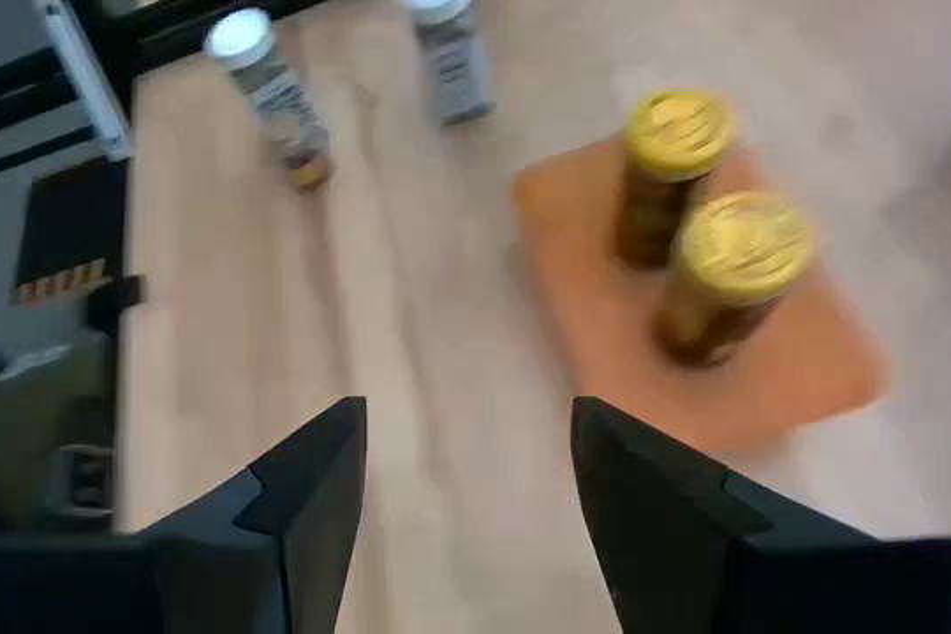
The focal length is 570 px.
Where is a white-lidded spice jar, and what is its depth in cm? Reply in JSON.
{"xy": [465, 78], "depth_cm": 41.1}
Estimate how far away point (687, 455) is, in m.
0.08
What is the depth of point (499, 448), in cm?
34.5
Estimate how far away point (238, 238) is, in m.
0.46
